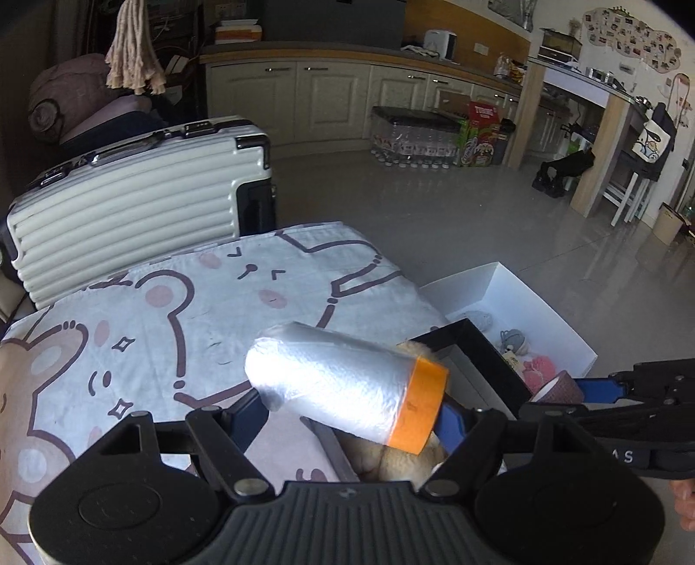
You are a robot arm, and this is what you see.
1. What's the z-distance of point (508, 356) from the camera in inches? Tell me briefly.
The depth is 23.5 in.
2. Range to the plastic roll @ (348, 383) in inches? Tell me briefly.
Maybe 4.9 in.
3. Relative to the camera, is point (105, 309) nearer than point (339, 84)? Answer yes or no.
yes
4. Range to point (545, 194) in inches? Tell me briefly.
Around 56.4 in.
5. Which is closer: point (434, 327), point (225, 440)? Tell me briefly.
It looks like point (225, 440) is nearer.
